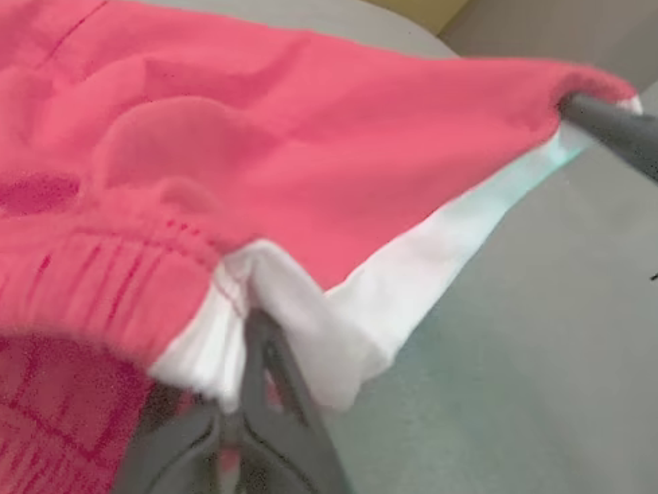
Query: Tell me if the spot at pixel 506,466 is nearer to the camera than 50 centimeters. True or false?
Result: true
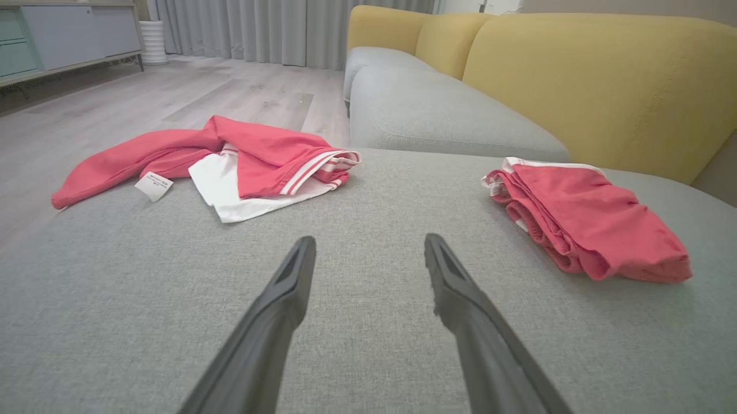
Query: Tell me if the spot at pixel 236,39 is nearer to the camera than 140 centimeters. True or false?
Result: false
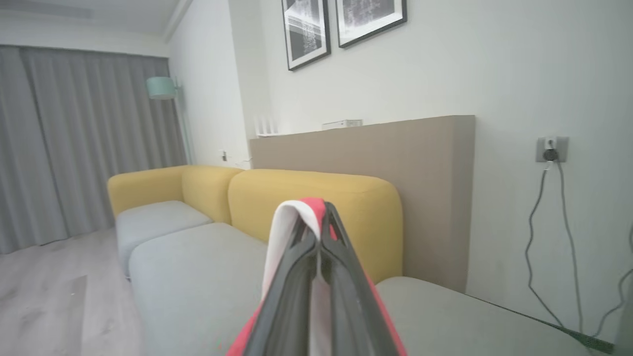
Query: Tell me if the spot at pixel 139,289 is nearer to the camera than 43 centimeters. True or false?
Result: false
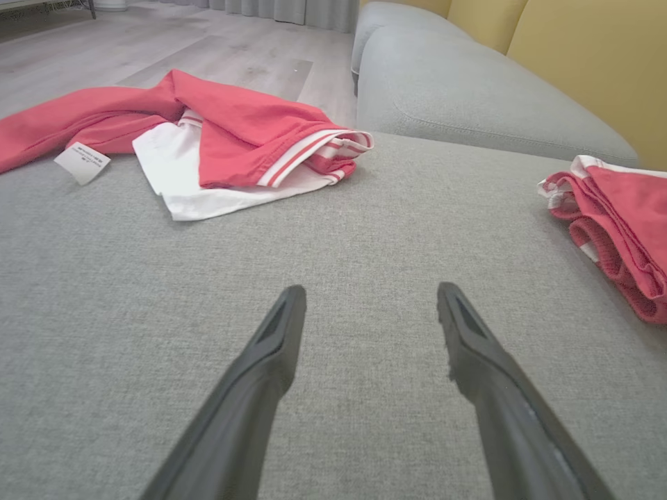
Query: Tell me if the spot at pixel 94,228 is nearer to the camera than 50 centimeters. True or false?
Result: true
